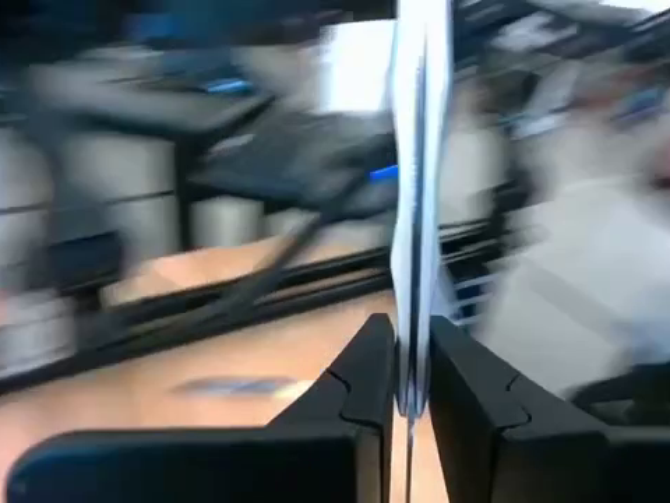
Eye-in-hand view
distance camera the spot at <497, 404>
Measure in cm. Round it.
About 6 centimeters from the camera.
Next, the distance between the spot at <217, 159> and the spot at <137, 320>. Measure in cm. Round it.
Around 32 centimeters.
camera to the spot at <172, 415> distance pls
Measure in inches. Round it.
The spot at <172, 415> sits about 16 inches away.
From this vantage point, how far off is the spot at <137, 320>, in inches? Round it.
Looks like 19 inches.
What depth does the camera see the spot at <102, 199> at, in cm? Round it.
Around 41 centimeters.
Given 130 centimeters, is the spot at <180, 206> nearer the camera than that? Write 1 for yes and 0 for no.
1
